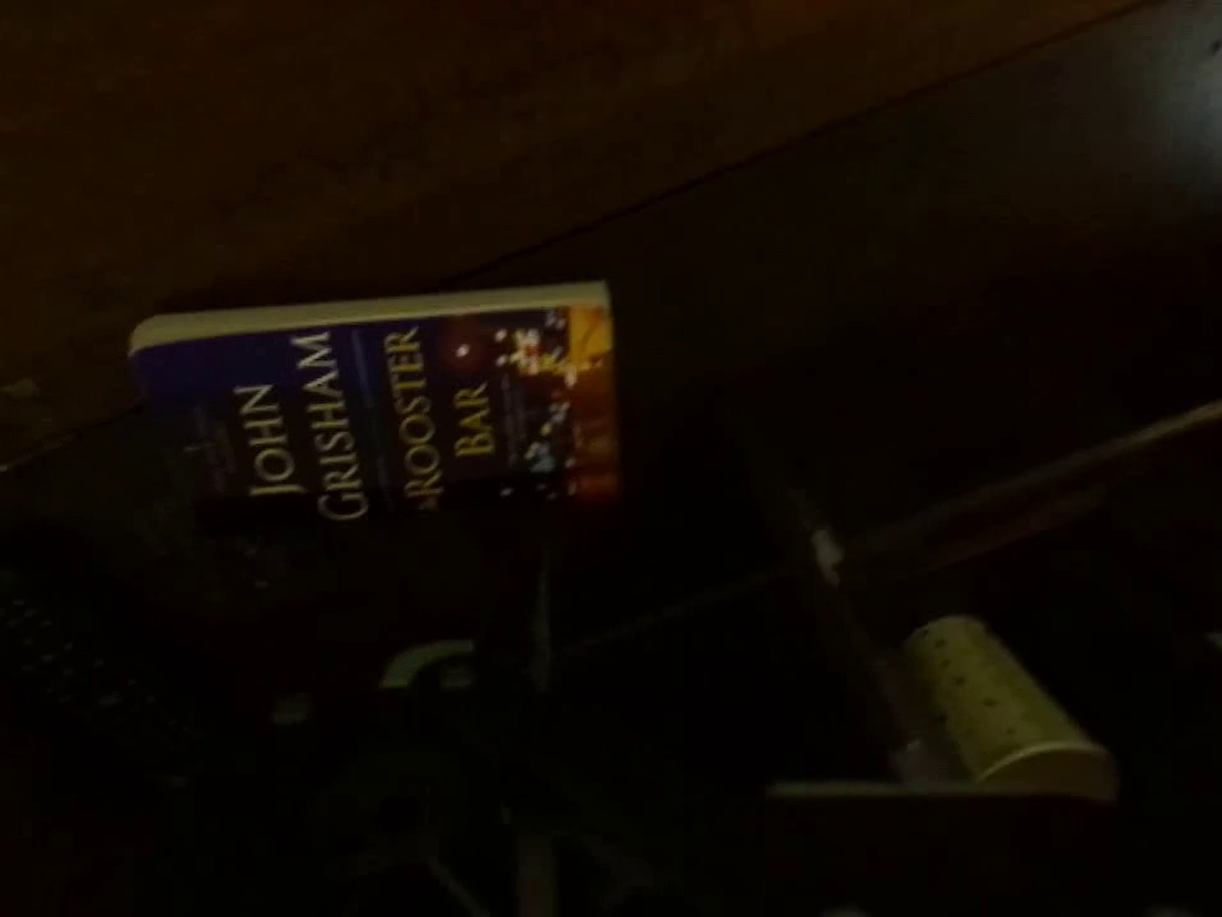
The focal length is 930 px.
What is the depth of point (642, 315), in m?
0.426
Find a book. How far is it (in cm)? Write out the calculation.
Location: (364, 409)
Edge pixels: (158, 425), (613, 391)
Span in pixels = √((613 − 158)² + (425 − 391)²) = 456 px
Actual span ≈ 19.0 cm
Distance = focal length × actual span / span in pixels = 930 × 19.0 / 456 = 38.8 cm
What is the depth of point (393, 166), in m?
0.377
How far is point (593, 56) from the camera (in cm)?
36.4
